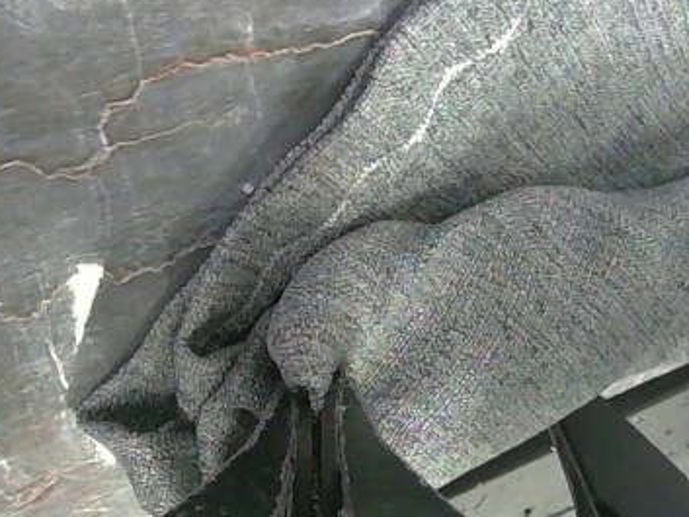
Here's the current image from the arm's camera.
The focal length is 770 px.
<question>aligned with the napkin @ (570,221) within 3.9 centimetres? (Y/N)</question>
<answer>N.</answer>
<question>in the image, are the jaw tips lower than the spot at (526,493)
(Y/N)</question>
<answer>N.</answer>
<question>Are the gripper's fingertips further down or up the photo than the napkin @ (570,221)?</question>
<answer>Down.</answer>
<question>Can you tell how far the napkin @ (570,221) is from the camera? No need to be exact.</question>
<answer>17 centimetres.</answer>
